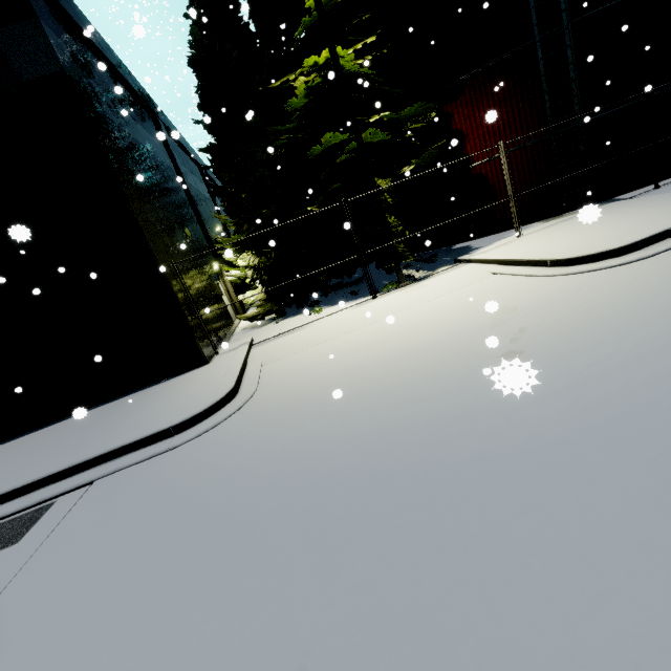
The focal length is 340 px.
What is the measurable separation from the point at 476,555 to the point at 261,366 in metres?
6.71

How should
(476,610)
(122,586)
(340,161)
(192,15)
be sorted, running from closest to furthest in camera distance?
(476,610) → (122,586) → (192,15) → (340,161)

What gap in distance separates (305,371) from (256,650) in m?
4.85

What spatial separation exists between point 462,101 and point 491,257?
7.81 metres

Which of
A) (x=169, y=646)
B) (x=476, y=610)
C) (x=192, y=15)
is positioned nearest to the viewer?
(x=476, y=610)

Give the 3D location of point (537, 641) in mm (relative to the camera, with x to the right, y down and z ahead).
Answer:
(1067, 1615, 1773)

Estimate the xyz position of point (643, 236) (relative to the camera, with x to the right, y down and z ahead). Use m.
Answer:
(6.02, -1.94, 6.56)

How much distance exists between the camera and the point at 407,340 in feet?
21.5

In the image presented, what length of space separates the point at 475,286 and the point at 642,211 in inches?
187

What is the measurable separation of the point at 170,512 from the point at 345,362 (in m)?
3.75

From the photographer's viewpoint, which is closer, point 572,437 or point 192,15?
point 572,437

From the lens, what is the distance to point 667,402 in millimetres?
2943

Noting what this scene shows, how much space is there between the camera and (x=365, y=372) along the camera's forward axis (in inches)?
227

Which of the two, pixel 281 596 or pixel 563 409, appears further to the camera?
pixel 563 409

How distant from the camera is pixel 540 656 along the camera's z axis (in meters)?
1.71

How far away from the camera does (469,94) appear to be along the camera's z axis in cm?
1291

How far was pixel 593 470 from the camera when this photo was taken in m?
2.58

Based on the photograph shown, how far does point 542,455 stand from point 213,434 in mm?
4712

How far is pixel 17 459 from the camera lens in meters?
7.22

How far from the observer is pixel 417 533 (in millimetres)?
2592

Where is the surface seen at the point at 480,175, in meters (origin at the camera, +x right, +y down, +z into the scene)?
(5.97, -6.58, 13.80)

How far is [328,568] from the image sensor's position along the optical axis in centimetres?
258

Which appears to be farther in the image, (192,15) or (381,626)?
(192,15)
